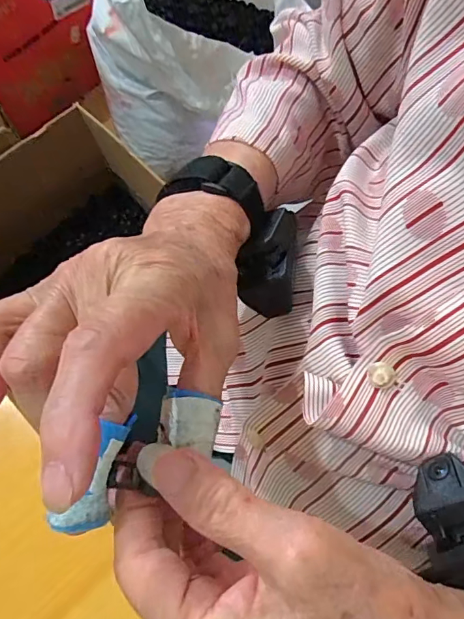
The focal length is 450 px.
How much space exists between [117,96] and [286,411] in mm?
766

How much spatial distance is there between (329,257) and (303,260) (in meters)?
0.027

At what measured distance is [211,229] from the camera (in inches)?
8.66

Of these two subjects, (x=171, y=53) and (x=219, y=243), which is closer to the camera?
(x=219, y=243)

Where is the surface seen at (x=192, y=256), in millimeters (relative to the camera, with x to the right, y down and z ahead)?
(-15, -21, 186)

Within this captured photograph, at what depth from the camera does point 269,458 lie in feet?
0.908

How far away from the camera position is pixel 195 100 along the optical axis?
484 mm

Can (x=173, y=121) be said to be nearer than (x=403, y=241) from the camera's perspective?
No

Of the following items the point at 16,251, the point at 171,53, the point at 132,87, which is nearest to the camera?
the point at 171,53

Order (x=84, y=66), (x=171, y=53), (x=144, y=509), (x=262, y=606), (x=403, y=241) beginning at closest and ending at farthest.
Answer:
(x=262, y=606), (x=144, y=509), (x=403, y=241), (x=171, y=53), (x=84, y=66)

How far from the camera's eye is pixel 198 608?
140 millimetres

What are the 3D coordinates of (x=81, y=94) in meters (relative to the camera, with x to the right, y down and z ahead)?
(-0.320, -0.461, 1.034)

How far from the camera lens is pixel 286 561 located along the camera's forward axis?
131 millimetres

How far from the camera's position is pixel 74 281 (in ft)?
0.562

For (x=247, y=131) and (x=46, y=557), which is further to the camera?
(x=46, y=557)

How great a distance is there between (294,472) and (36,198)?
75.2 centimetres

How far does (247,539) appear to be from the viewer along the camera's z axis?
5.54 inches

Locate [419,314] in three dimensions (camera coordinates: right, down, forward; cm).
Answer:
(8.9, 0.3, 20.7)

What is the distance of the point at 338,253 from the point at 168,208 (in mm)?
98

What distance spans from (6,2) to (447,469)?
3.181ft

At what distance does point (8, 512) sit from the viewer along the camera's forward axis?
1.102ft

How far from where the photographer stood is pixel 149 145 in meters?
0.869

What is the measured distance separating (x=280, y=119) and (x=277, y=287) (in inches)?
4.22
